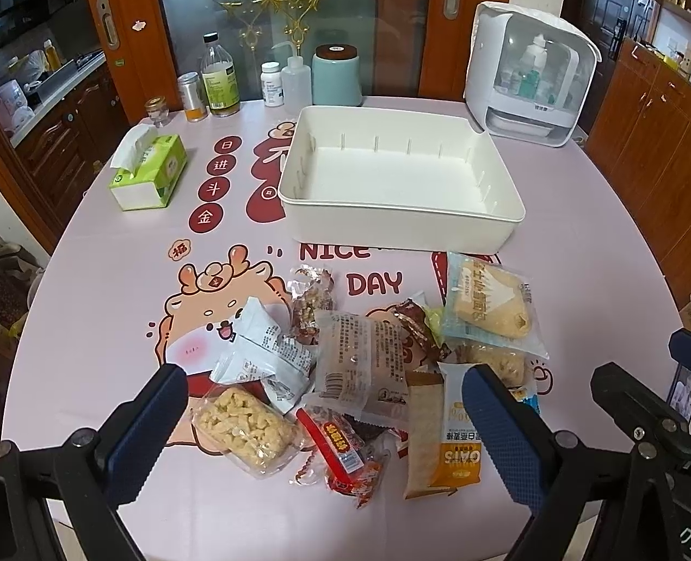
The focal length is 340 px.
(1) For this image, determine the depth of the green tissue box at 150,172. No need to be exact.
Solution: 44 cm
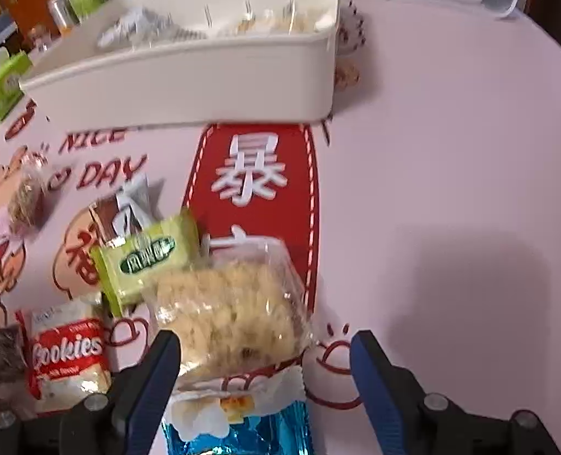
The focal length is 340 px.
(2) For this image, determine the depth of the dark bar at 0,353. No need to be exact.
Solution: 15 cm
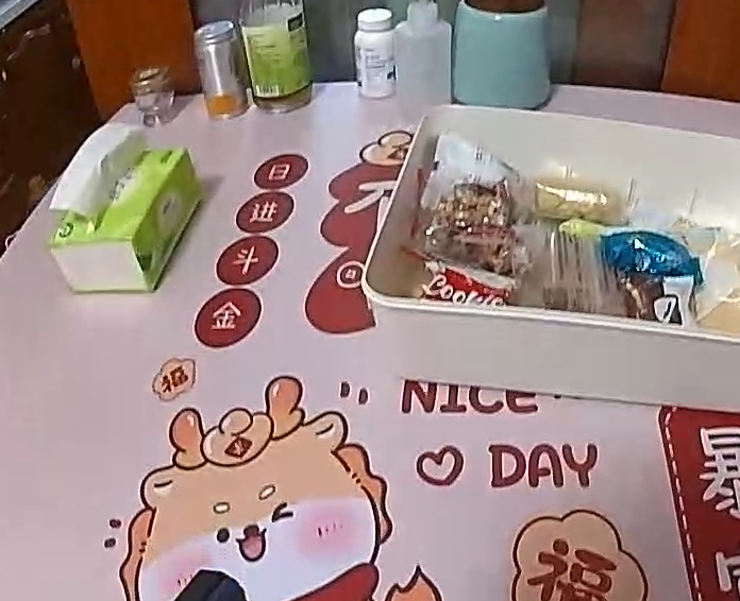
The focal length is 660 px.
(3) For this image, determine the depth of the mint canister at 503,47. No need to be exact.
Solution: 65 cm
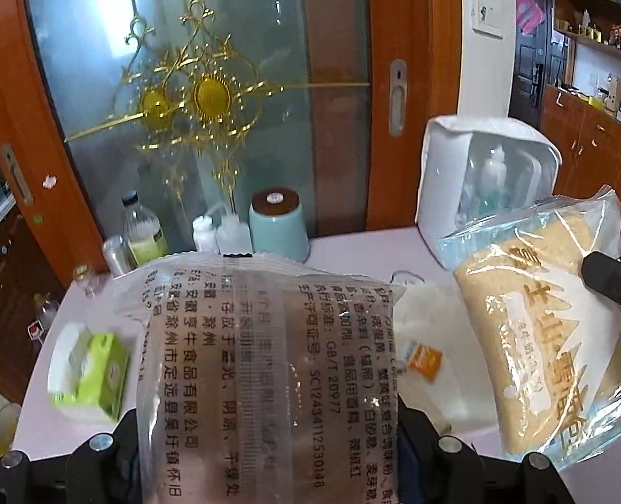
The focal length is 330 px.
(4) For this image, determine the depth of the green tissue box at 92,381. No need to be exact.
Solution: 37 cm
